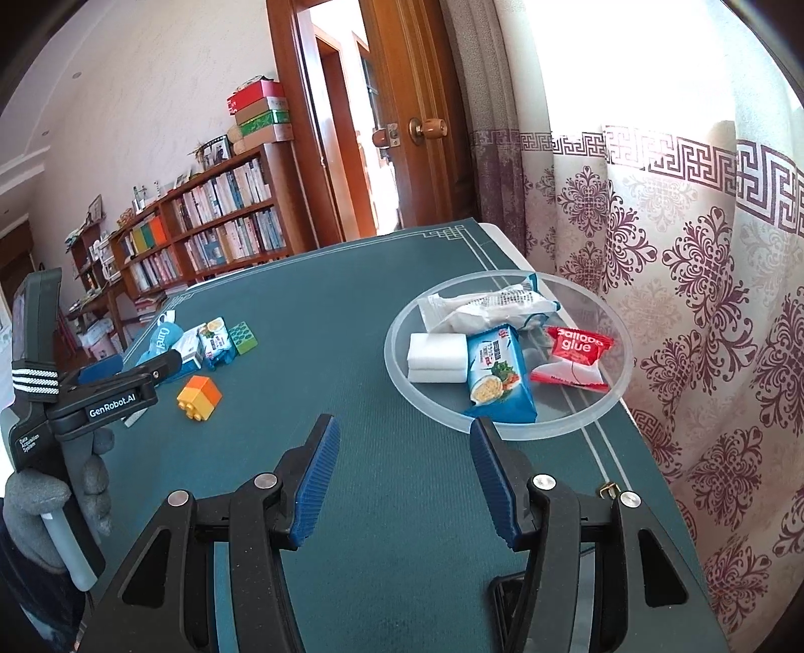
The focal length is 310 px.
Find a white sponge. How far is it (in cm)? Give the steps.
Position in the image: (436, 357)
Edges: (406, 358), (468, 358)
Span in the image = 468 - 406 = 62 px
Real span ~ 5.0 cm
Distance = focal length * real span / span in the image = 310 * 5.0 / 62 = 25.0 cm
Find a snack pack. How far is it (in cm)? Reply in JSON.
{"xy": [498, 377], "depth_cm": 22.8}
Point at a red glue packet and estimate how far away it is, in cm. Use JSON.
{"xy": [576, 359], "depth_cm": 22.9}
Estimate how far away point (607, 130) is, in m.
0.233
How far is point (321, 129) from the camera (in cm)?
120.6
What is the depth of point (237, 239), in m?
1.376
